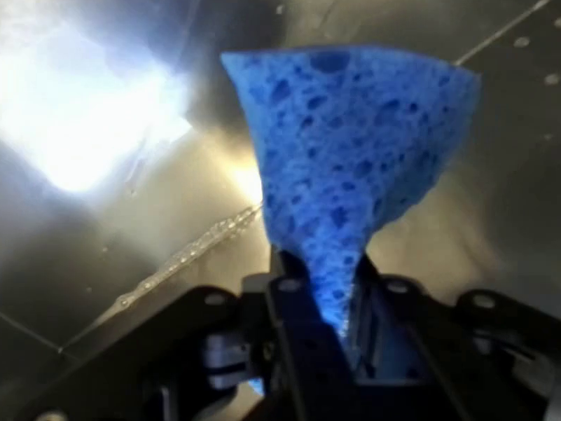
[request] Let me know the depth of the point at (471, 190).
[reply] The point at (471, 190) sits about 281 millimeters away.
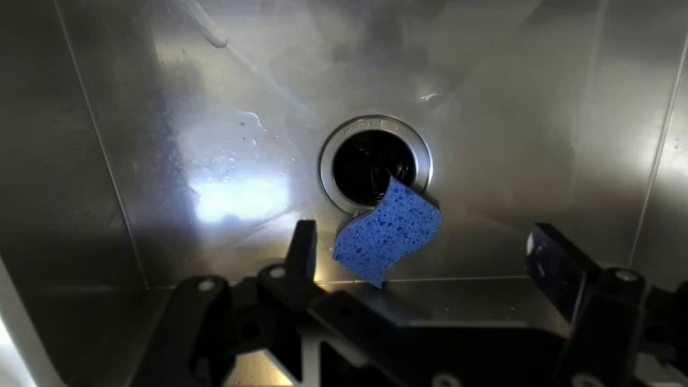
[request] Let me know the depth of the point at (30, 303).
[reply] The point at (30, 303) sits about 318 millimeters away.
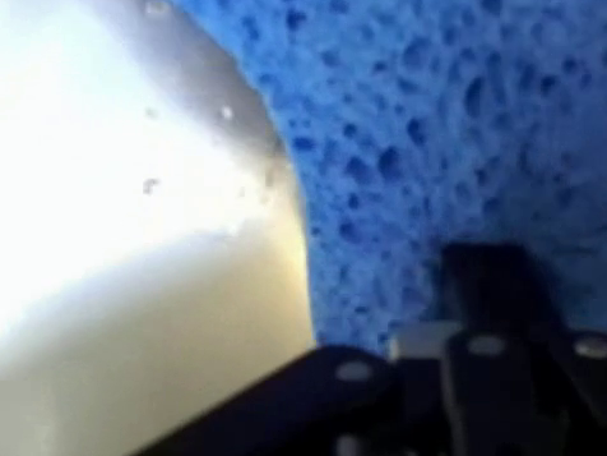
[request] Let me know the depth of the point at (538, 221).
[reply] The point at (538, 221) sits about 157 millimeters away.
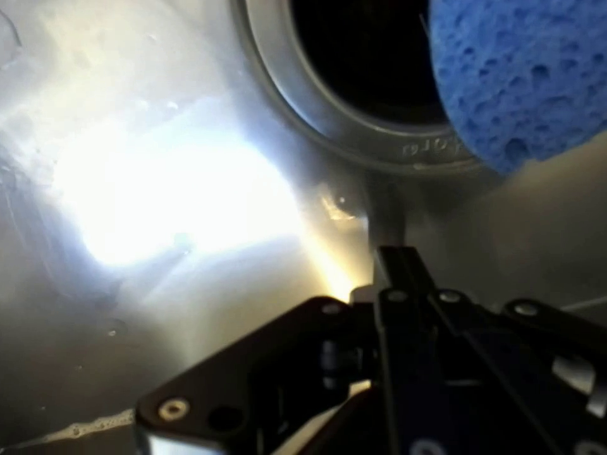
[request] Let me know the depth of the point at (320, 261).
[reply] The point at (320, 261) sits about 189 millimeters away.
